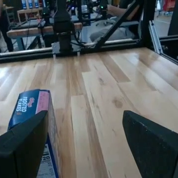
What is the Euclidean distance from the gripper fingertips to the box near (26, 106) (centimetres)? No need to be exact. 9 centimetres
